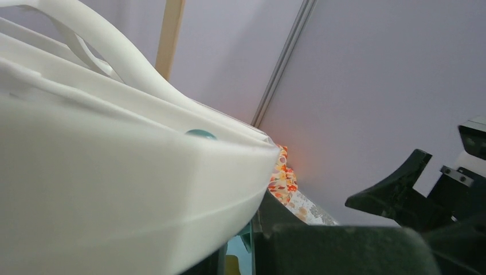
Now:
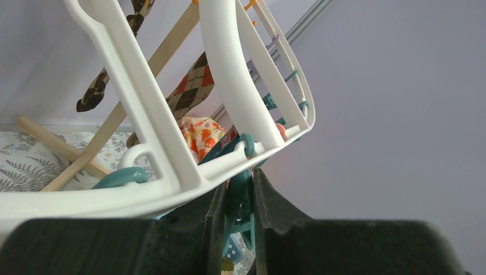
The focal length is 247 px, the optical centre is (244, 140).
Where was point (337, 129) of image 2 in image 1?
[382, 102]
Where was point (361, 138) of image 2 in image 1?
[413, 104]
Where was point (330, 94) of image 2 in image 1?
[361, 66]
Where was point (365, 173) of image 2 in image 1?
[431, 143]
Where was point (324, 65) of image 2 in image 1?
[345, 38]
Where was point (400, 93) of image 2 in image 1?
[448, 37]
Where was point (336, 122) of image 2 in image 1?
[378, 94]
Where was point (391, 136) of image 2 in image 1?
[451, 90]
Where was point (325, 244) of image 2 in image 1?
on the gripper
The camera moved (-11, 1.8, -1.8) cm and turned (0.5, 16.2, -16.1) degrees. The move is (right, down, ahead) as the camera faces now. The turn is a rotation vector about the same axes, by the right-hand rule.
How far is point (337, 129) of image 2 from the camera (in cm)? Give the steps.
Match in image 1: (382, 102)
Lens distortion: small
With the camera's turn undone = (382, 102) rotated by (-0.5, -16.2, 16.1) degrees = (306, 134)
Disparity in x = 306 - 337 = -31 px
Pixels from centre = 306 - 244 = 62 px
Depth = (focal length · move right - pixels from centre · move ahead) / disparity = (247 · (-11) - 62 · (-1.8)) / (-31) = (-2717 - (-111.6)) / (-31) = -2605.4 / (-31) = 84.0 cm
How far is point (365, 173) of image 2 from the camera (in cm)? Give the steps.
Match in image 1: (431, 143)
Lens distortion: small
With the camera's turn undone = (431, 143) rotated by (-0.5, -16.2, 16.1) degrees = (332, 180)
Disparity in x = 332 - 365 = -33 px
Pixels from centre = 332 - 244 = 88 px
Depth = (focal length · move right - pixels from centre · move ahead) / disparity = (247 · (-11) - 88 · (-1.8)) / (-33) = (-2717 - (-158.4)) / (-33) = -2558.6 / (-33) = 77.5 cm
